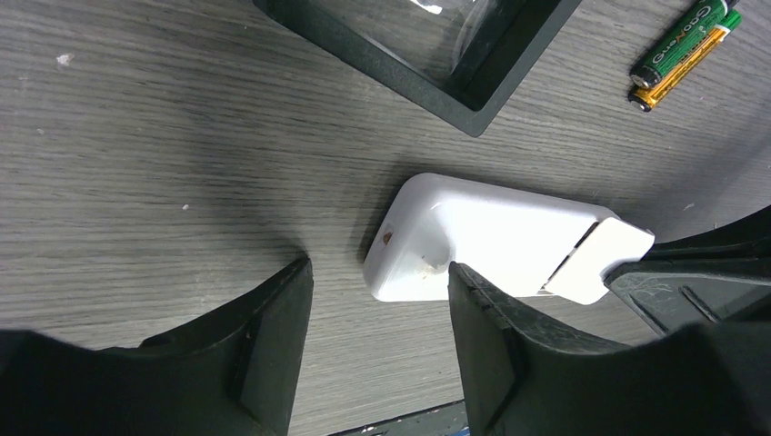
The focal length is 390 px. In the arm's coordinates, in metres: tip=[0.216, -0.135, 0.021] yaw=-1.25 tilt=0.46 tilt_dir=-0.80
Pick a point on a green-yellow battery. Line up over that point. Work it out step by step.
Green-yellow battery: at (675, 52)
Spot straight below the gripper: (377, 267)
Gap right in the image ~ 0.120 m
Gap up in the image ~ 0.067 m
Image right, in the arm's axes = (cos(yaw), sin(yaw)) = (cos(-1.25), sin(-1.25)) = (0.315, -0.949)
Image up, in the arm's axes = (-sin(yaw), cos(yaw)) = (0.949, 0.315)
Move = gap right * image right + gap up * image up = 0.120 * (0.315, -0.949) + 0.067 * (0.949, 0.315) = (0.101, -0.093) m
Goal = tip + move = (0.216, -0.135) + (0.101, -0.093) = (0.317, -0.228) m
Distance to move = sqrt(0.101**2 + (-0.093)**2) = 0.137 m
Lined up before the move (within 0.02 m)? 0.137 >= 0.02, so no
